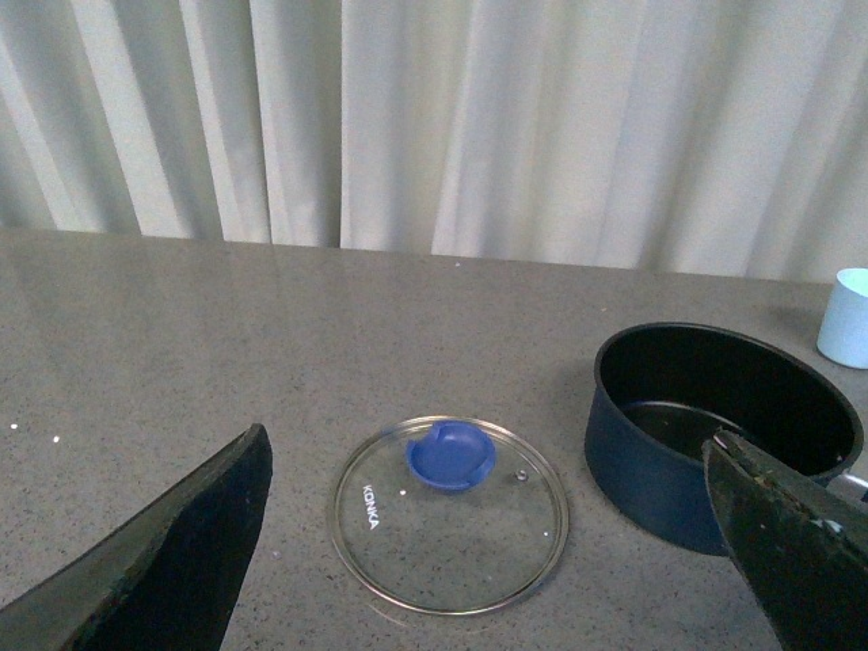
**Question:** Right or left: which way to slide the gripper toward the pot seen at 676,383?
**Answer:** Right, no doubt.

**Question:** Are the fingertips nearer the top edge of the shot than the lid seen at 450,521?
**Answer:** Yes.

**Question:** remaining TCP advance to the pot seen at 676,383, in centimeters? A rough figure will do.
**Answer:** 31 centimeters in the pointing direction.

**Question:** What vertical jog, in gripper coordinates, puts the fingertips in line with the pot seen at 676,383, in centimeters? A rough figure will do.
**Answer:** Move the gripper 20 centimeters down.

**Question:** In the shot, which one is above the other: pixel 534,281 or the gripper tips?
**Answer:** Pixel 534,281 appears above the gripper tips in the shot.

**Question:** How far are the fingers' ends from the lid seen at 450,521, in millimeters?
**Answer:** Approximately 294 millimeters.

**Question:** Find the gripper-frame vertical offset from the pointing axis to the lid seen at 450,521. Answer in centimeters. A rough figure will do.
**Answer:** Move the gripper 23 centimeters down.

